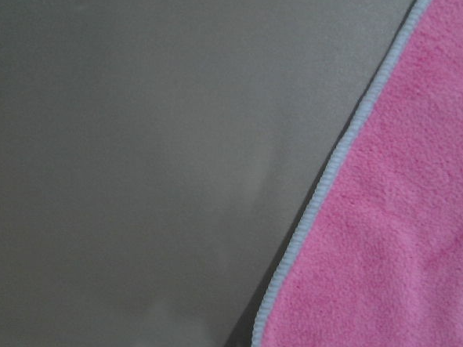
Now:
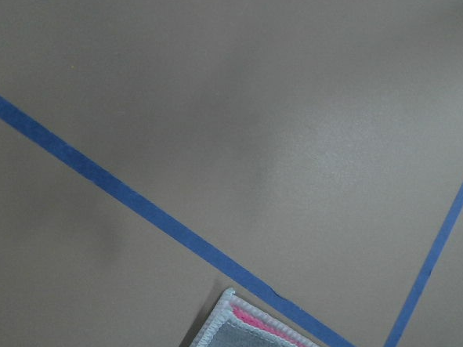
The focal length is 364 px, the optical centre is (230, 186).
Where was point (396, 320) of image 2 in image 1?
out of view
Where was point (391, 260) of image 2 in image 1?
out of view
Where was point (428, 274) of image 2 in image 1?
out of view
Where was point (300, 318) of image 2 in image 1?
out of view
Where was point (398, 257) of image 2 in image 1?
out of view
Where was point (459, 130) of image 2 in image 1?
out of view
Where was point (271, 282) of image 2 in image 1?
out of view
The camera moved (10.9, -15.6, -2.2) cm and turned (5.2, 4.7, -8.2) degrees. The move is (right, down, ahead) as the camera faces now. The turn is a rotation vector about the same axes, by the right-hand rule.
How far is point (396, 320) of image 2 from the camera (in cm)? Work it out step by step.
In image 1: out of view, so can't triangulate
Estimated depth ≈ 26.6 cm
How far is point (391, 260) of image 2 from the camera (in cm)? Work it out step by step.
In image 1: out of view, so can't triangulate
Estimated depth ≈ 26.8 cm
